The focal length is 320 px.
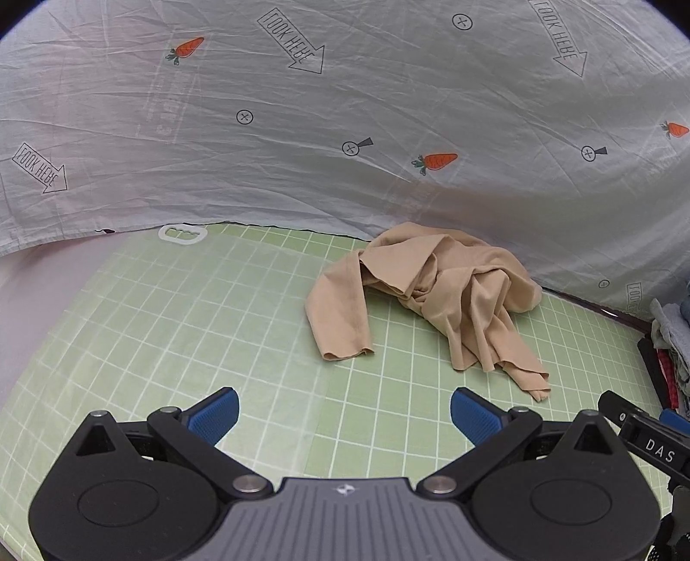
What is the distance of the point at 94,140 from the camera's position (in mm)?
379

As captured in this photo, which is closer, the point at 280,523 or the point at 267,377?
the point at 280,523

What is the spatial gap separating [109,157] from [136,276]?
9.57 inches

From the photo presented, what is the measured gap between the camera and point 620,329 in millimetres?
567

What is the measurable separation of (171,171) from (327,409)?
484 millimetres

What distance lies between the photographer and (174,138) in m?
0.446

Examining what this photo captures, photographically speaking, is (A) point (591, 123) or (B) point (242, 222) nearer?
(A) point (591, 123)

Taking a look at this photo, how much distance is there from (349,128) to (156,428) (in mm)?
504

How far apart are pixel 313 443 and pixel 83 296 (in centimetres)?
41.0

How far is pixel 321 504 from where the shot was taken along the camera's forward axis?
5.5 cm

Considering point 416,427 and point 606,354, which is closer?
point 416,427

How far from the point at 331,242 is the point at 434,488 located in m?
0.522

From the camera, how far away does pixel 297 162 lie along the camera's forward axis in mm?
507

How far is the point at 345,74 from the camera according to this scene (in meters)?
0.388

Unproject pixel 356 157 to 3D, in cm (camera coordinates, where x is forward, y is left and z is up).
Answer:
(49.0, -2.1, 26.0)

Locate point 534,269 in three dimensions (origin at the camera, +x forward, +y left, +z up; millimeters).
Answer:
(572, -388, 92)

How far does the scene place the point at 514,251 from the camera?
22.19 inches

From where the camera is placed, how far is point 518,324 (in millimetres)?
499

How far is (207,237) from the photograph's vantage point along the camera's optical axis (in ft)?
1.664

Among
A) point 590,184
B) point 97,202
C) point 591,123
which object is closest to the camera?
point 591,123

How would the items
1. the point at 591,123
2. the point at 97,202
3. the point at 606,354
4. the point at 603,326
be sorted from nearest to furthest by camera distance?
the point at 591,123 → the point at 97,202 → the point at 606,354 → the point at 603,326

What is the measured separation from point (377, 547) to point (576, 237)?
0.657m

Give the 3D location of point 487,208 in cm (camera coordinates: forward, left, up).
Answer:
(50.4, -25.0, 18.6)
